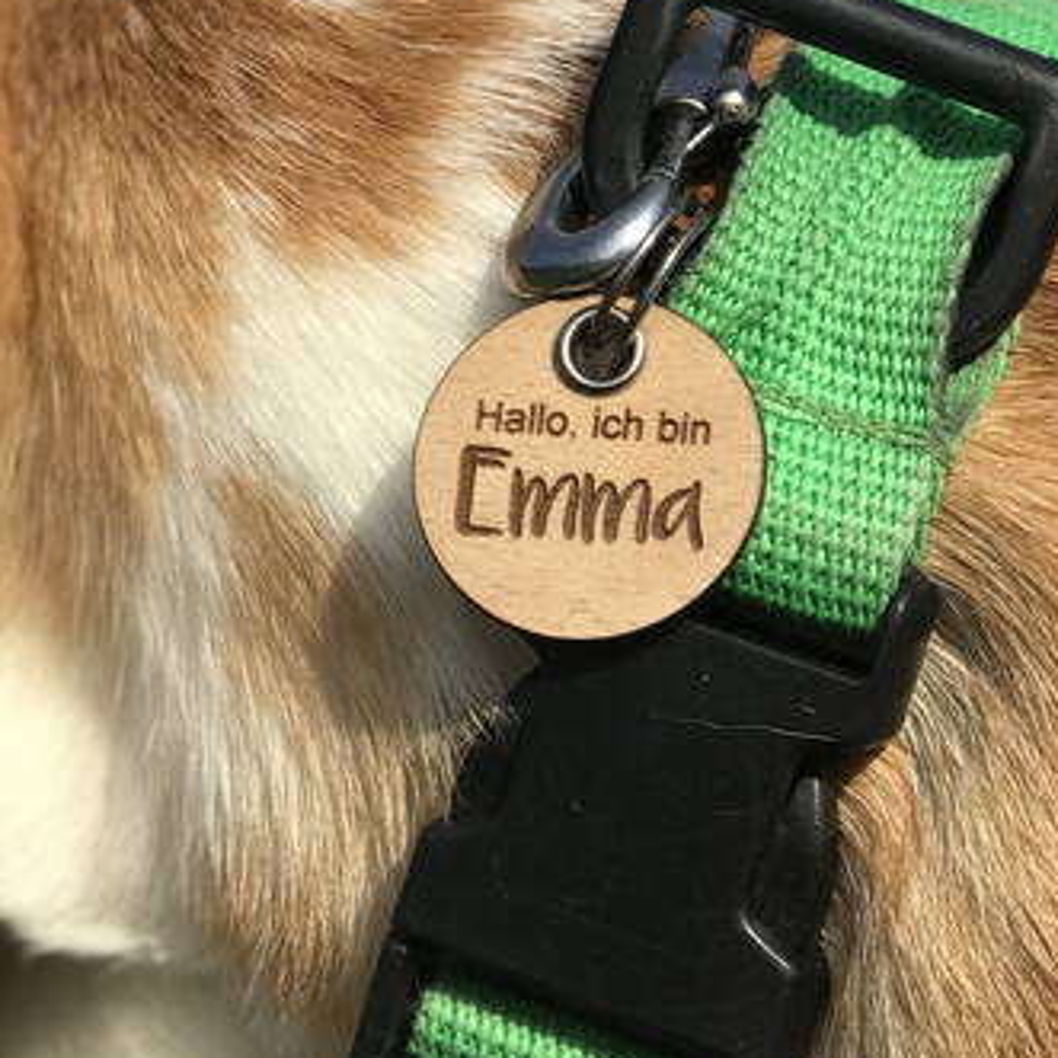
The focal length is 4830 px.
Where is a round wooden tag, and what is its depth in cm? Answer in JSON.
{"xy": [586, 477], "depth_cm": 37.0}
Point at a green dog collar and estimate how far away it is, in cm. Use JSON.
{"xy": [730, 679], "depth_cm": 37.0}
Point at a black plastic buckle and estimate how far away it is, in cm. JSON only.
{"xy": [637, 912], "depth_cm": 37.1}
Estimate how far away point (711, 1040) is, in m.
0.371
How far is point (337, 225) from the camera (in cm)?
39.9
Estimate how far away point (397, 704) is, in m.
0.391
